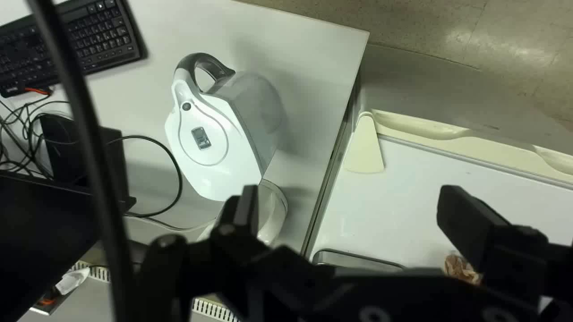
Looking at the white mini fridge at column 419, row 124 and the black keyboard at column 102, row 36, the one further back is the black keyboard.
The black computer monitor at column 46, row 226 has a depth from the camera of 62.8 cm.
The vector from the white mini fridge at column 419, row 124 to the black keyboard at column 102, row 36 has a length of 70.0 cm.
